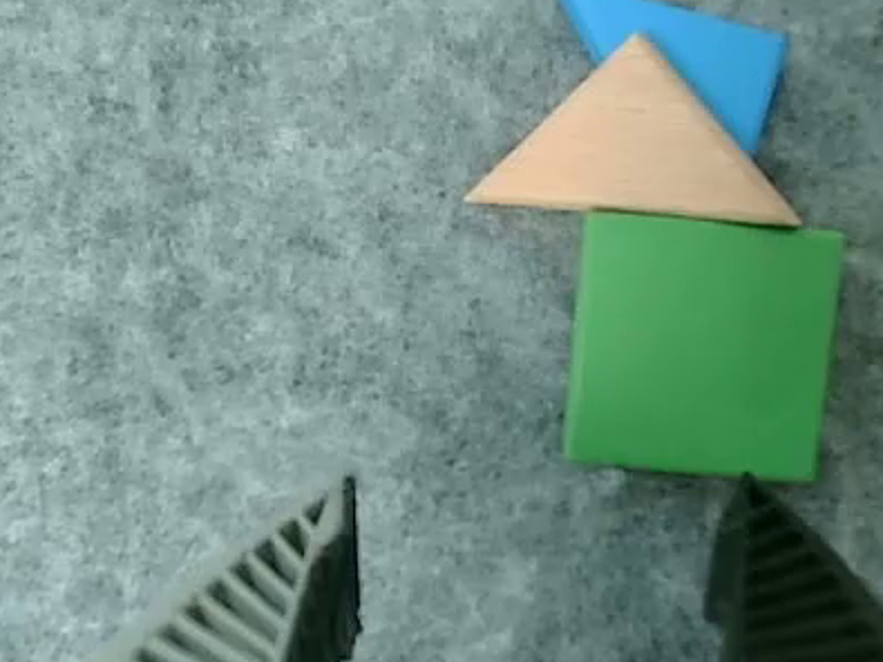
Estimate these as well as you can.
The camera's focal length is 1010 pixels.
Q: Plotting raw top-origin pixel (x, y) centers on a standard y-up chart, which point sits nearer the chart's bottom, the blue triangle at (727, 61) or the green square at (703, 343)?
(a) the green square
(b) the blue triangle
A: b
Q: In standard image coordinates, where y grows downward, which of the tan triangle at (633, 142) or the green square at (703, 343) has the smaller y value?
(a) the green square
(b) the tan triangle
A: b
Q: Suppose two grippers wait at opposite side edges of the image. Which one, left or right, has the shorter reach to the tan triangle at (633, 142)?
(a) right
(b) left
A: a
